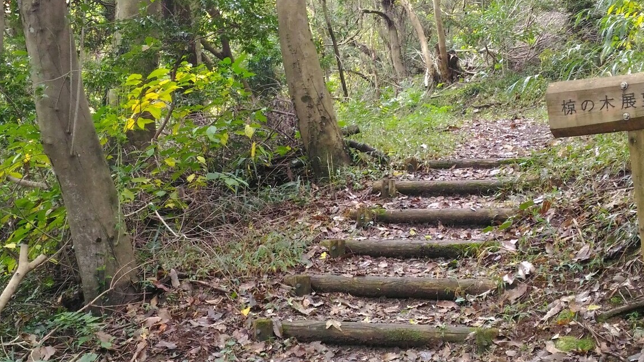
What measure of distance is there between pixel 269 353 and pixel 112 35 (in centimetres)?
490

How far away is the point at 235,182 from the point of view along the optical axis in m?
6.79

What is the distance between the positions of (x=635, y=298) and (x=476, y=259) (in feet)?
4.44

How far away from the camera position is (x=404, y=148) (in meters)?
8.43

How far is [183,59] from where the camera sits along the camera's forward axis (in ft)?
24.1

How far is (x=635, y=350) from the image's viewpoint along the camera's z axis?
401cm

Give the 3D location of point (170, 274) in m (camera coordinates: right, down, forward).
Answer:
(-1.27, 0.78, 5.68)

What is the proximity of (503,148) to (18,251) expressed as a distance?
5.46m

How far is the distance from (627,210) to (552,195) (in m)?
0.90

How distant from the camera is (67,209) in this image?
521cm

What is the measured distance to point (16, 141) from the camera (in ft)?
17.5

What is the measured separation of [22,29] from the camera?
233 inches

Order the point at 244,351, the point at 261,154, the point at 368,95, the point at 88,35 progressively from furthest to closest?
1. the point at 368,95
2. the point at 88,35
3. the point at 261,154
4. the point at 244,351

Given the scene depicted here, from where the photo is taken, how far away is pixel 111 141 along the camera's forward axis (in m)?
6.83

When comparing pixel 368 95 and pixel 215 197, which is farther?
pixel 368 95

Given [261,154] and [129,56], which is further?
[261,154]

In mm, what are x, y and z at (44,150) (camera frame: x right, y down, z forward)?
(-2060, -225, 5056)

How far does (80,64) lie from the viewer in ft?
17.2

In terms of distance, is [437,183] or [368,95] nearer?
[437,183]

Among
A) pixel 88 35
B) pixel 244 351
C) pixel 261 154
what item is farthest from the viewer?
pixel 88 35

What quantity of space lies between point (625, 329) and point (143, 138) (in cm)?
552

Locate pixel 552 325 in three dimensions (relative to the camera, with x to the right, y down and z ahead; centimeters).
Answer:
(150, 94, 441)

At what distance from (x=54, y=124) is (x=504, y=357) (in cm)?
354
